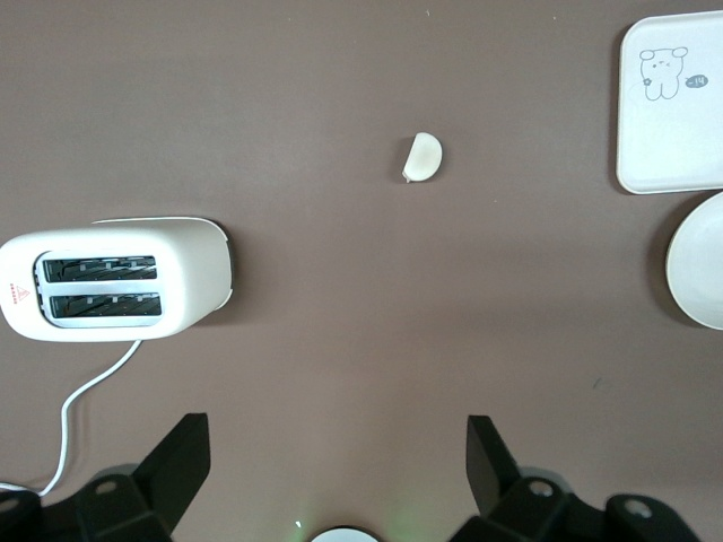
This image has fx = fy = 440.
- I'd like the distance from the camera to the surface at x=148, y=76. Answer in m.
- approx. 0.592 metres
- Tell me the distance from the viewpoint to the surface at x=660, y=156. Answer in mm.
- approx. 586 millimetres
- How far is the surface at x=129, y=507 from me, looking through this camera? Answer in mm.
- approx. 96 millimetres
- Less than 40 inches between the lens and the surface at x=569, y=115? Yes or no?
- yes
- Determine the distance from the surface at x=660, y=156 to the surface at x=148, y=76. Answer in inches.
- approx. 27.7 inches
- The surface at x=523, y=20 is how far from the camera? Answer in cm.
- approx. 56.5 centimetres
